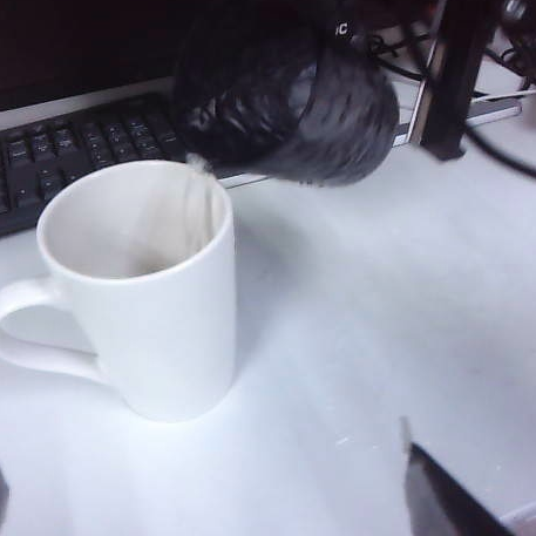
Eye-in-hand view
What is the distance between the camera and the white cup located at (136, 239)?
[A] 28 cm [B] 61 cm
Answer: A
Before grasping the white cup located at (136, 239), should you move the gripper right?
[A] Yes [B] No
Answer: B
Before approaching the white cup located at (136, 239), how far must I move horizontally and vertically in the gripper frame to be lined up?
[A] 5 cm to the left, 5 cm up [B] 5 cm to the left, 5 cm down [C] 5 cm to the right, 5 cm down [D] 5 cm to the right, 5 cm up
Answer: B
